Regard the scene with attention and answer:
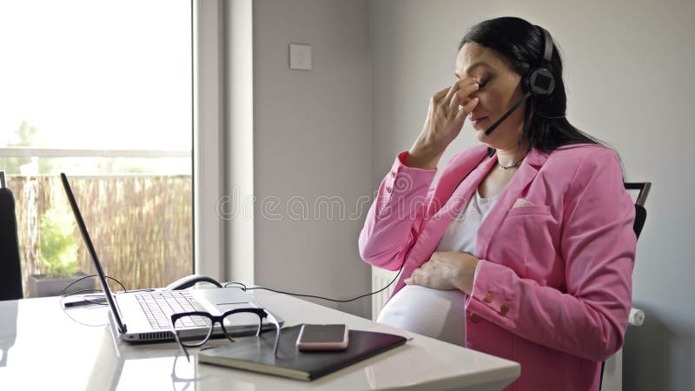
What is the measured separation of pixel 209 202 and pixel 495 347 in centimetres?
166

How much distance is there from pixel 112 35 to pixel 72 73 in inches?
8.1

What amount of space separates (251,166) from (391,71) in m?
0.65

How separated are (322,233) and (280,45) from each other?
0.73 metres

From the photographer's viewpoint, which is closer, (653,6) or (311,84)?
(653,6)

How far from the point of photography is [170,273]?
262 centimetres

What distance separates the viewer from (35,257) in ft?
7.79

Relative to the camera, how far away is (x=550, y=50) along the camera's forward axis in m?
1.39

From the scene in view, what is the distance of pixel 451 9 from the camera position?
7.50 feet

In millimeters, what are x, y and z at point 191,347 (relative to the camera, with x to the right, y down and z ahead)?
(-212, 207, 936)

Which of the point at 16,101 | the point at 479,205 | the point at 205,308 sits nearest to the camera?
the point at 205,308

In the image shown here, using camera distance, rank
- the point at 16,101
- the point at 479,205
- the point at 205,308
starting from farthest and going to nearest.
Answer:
1. the point at 16,101
2. the point at 479,205
3. the point at 205,308

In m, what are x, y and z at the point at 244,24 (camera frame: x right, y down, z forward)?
(-0.38, -0.63, 2.53)

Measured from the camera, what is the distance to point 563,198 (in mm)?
1252

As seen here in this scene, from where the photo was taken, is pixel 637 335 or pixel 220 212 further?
pixel 220 212

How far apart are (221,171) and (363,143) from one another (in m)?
0.57

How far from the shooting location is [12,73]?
2.33m

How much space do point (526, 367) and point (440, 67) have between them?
4.40 ft

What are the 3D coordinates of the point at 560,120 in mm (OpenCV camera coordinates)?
(444, -157, 1431)

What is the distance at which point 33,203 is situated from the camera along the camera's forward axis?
7.74 ft

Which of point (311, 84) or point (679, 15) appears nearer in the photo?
point (679, 15)

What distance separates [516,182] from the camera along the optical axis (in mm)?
1351

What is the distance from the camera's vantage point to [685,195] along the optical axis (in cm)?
154
